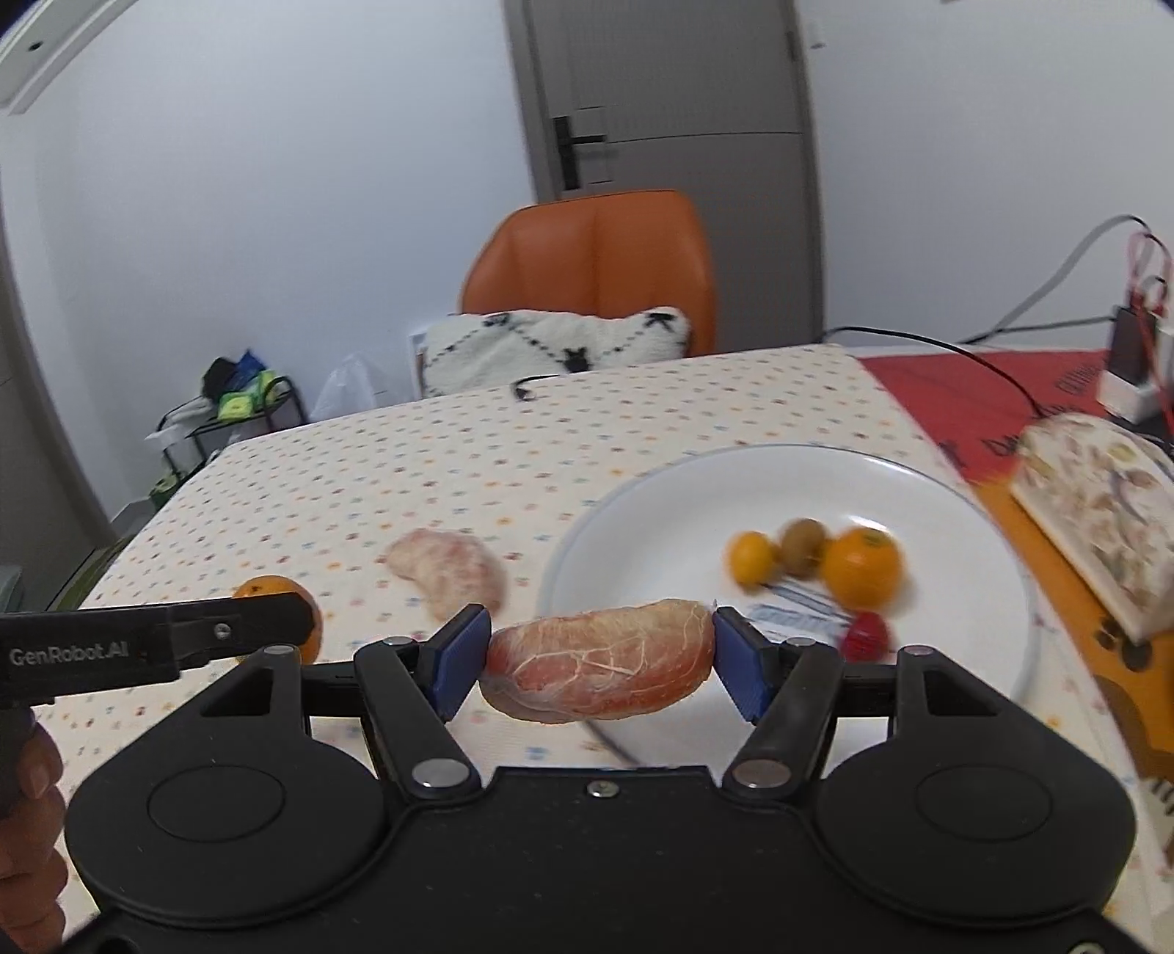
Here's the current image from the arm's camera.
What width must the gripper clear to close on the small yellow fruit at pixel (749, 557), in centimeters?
I'd estimate 2.7 centimeters.
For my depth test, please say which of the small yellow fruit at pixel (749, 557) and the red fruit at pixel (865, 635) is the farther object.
The small yellow fruit, I'd say.
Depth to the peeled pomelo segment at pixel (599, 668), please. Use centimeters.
Estimated at 12.0 centimeters.
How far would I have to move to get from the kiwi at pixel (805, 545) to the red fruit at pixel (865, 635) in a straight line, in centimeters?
Around 5.9 centimeters.
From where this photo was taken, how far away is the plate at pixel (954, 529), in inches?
Estimated at 8.8 inches.
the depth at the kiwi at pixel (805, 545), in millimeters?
It's roughly 243 millimeters from the lens.
